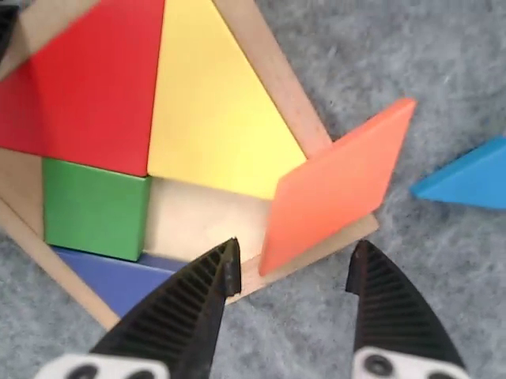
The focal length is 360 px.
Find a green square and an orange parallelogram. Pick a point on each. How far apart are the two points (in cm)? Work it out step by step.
Green square: pixel (91, 205), depth ≈ 14.8 cm
Orange parallelogram: pixel (331, 185), depth ≈ 13.9 cm
Offset across the image ≈ 9.8 cm
Depth offset = 14.8 - 13.9 = 0.9 cm
Distance = √(offset across the image² + depth offset²) = √(9.8² + 0.9²) = 9.8 cm
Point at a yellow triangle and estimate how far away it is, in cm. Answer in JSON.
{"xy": [214, 103], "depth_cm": 13.1}
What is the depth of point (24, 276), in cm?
16.2
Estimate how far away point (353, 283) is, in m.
0.12
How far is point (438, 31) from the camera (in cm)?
12.3
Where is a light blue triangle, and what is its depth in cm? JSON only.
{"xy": [466, 173], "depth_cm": 13.6}
